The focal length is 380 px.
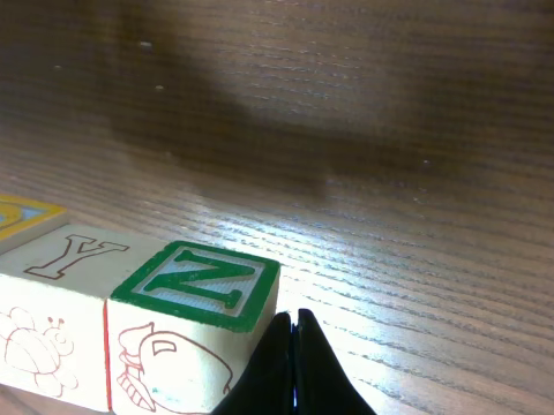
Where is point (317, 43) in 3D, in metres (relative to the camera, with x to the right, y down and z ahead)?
(0.015, -0.058, 0.131)

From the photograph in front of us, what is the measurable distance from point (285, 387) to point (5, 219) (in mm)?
89

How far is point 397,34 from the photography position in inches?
4.88

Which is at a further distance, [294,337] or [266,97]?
[266,97]

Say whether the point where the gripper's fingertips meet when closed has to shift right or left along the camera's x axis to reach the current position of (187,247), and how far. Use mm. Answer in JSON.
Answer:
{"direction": "left", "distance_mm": 26}

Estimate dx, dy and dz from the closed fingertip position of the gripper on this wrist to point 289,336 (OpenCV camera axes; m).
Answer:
(0.001, -0.007, -0.015)

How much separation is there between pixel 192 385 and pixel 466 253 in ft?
0.331

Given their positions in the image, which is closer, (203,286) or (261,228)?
(203,286)

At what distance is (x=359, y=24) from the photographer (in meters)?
0.127

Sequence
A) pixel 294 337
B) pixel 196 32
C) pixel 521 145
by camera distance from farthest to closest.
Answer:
pixel 196 32 > pixel 521 145 > pixel 294 337

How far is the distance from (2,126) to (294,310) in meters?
0.158

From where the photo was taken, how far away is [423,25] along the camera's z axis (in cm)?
12.2

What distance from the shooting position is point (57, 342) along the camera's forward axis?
0.087 m

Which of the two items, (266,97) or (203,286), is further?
(266,97)

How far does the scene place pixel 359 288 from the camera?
142mm

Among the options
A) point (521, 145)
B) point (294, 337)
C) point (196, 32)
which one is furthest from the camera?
point (196, 32)

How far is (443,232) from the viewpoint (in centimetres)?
13.1

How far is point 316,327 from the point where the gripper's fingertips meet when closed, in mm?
16

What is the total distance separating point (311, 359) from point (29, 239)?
82 millimetres

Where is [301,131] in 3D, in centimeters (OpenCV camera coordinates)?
(0.9, -2.8, 13.8)

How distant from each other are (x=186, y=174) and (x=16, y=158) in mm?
88

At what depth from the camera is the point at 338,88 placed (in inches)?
5.20

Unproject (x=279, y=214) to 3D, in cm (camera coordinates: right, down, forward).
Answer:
(0.1, 0.3, 14.6)

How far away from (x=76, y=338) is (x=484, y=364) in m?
0.134

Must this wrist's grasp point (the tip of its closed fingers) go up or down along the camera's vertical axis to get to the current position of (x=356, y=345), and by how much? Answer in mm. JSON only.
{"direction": "down", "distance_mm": 20}

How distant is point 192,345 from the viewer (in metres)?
0.078

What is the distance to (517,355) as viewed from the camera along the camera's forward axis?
0.431 feet
